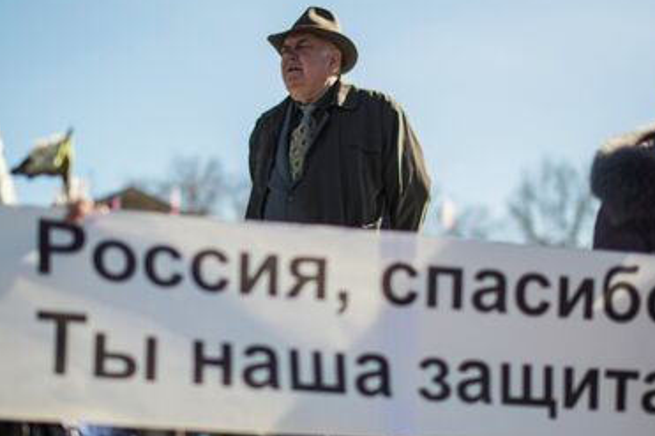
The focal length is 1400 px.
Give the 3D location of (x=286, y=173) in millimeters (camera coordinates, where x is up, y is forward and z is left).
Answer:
(172, 5470, 159)

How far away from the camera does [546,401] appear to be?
3.36m

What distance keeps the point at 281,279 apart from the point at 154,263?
30 cm

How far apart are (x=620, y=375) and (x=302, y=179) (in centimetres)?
222

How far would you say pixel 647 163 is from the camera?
3.38 meters

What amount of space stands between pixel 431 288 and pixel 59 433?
0.95m

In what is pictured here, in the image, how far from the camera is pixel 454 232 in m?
46.5

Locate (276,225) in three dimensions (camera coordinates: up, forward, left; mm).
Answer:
(-16, 3259, 119)

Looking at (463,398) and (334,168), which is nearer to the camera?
(463,398)

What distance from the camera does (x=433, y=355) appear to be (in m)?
3.29

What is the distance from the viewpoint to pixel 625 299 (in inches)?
136

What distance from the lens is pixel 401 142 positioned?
17.8 ft

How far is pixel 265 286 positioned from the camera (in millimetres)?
3194

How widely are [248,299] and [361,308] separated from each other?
27 cm

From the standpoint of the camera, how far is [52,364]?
298cm

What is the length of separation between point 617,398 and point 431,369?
48 centimetres

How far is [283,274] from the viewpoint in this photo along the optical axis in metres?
3.22

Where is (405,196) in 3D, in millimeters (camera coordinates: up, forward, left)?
(82, 5444, -301)

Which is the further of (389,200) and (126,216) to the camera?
(389,200)

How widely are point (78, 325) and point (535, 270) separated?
1.13 m

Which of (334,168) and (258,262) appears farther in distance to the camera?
(334,168)
